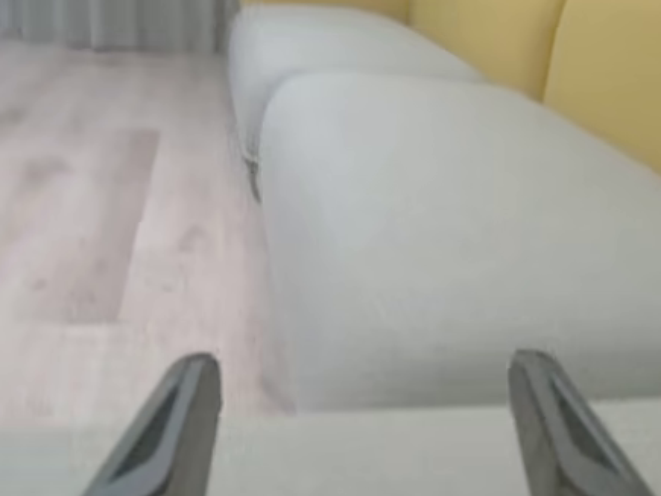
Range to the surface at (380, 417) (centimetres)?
44.3 cm
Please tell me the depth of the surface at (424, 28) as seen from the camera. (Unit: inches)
100.9 in
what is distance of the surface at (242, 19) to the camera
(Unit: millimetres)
2471 mm
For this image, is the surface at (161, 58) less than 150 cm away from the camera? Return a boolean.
false
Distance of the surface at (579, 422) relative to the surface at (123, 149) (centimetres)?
215.5 cm
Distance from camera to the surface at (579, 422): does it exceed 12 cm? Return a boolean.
false
